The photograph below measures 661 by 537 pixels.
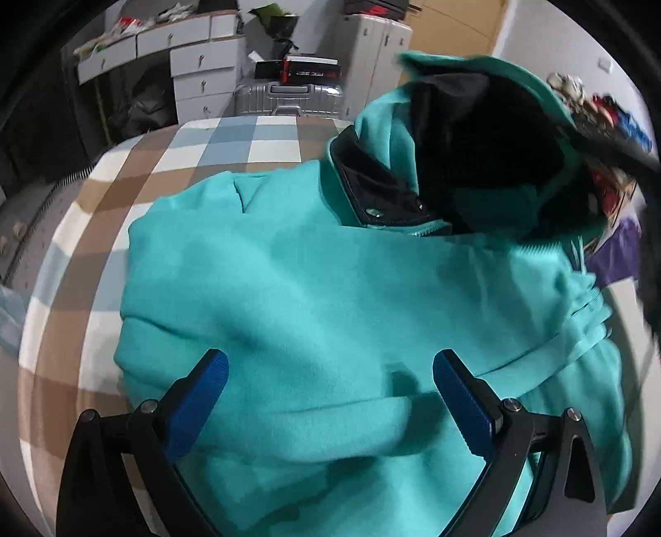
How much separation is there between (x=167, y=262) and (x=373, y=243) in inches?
5.18

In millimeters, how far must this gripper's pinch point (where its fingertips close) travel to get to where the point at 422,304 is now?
65

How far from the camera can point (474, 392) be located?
0.075 m

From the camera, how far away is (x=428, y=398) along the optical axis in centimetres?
10.5

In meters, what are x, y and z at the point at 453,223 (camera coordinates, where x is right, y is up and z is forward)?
(0.116, 0.056, 0.213)

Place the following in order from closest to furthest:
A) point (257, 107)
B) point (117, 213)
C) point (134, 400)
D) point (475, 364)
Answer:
point (134, 400)
point (475, 364)
point (117, 213)
point (257, 107)

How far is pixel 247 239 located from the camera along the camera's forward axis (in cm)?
15.4

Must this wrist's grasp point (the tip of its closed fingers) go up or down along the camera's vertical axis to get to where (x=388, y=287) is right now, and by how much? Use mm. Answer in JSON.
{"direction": "up", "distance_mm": 32}

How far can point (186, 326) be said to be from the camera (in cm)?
11.4

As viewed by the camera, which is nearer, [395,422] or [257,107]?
[395,422]

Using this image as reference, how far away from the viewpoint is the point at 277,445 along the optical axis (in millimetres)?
87

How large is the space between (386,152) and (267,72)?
1013 mm

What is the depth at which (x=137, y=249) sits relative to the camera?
0.133 m

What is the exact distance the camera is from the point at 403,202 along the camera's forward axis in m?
0.205

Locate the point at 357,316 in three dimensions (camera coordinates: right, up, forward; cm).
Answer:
(1.5, -1.8, 13.9)

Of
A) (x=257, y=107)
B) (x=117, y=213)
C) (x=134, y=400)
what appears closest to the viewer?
(x=134, y=400)

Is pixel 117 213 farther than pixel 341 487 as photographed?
Yes

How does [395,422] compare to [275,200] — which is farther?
[275,200]

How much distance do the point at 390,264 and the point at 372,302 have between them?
3.0 cm

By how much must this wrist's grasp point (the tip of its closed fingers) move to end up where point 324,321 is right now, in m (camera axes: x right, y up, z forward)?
(-0.002, 0.015, 0.001)

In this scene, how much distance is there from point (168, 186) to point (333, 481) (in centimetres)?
28.5

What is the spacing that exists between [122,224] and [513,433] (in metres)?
0.308

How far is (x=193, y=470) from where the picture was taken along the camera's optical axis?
0.086 metres

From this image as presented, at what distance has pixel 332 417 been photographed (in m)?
0.096

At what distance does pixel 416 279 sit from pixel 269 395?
11.3cm

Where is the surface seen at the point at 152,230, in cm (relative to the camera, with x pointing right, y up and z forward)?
(-12.4, 3.7, 14.3)

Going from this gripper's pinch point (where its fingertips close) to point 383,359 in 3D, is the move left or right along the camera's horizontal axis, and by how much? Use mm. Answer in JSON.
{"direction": "right", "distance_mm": 28}
